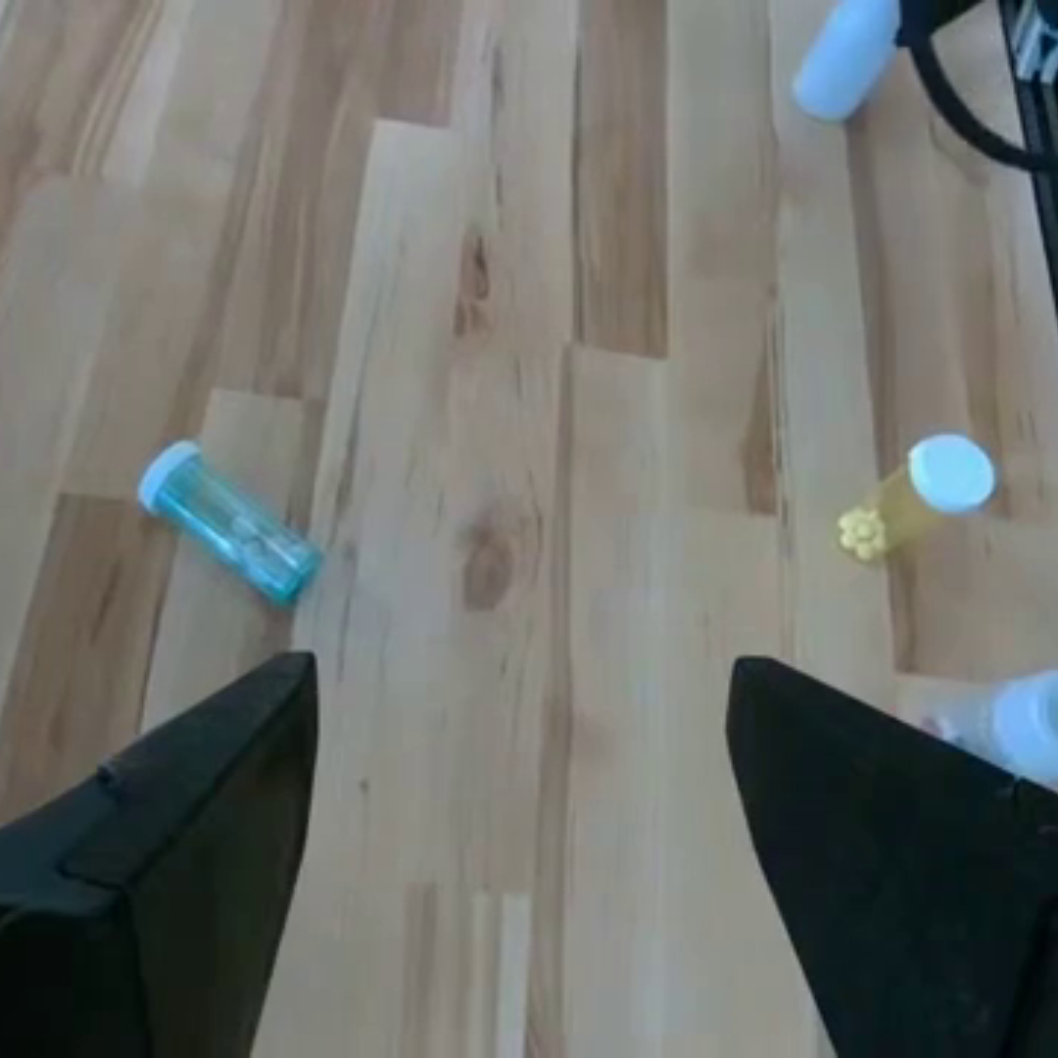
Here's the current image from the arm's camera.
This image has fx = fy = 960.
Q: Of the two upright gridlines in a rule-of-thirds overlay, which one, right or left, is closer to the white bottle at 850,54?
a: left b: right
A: b: right
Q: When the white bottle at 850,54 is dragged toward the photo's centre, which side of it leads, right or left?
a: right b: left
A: b: left
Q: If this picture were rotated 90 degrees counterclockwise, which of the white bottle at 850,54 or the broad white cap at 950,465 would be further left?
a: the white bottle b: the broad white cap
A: a: the white bottle
